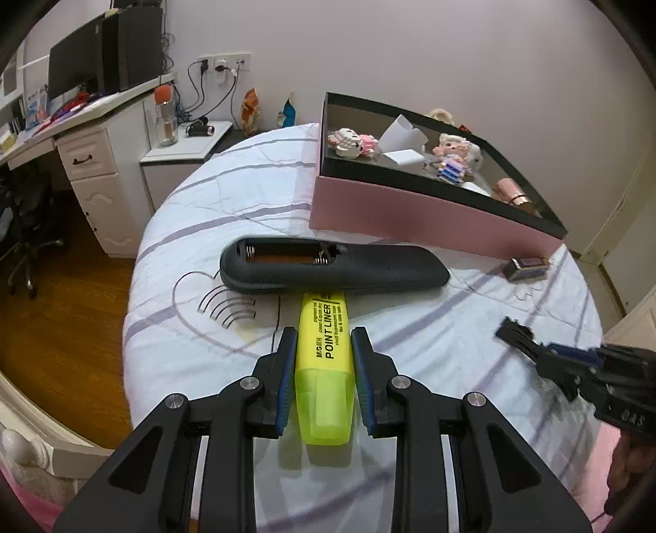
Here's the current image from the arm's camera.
<question>Which of point x=518, y=184 and the remote seen at x=332, y=265 is at the front, depth-wise? Tell me briefly.</question>
<answer>The remote seen at x=332, y=265, I think.</answer>
<question>What distance is there between point x=363, y=78 and the remote seen at x=332, y=265? Round it. Tell me briefly.</question>
<answer>Estimated: 113 centimeters.</answer>
<question>Depth to point x=363, y=78, please. Round it. Answer in a sentence.</question>
<answer>That's 87 centimeters.</answer>
<question>Could you estimate how far point x=125, y=129 is from the camera? Round it. Tell me briefly.</question>
<answer>About 58 centimeters.</answer>
<question>Need depth of point x=285, y=94 from the camera. Round it. Tell me briefly.</question>
<answer>Around 93 centimeters.</answer>
<question>distance camera point x=146, y=331
Round it. Tell me briefly.</question>
<answer>Roughly 12 centimeters from the viewpoint.</answer>
<question>depth of point x=451, y=210
Round it. Tell me briefly.</question>
<answer>17 centimeters, roughly.</answer>
<question>How far away does point x=327, y=229 sit from the point where this was shot? Round it. Answer in a sentence.</question>
<answer>It's about 19 centimeters away.</answer>
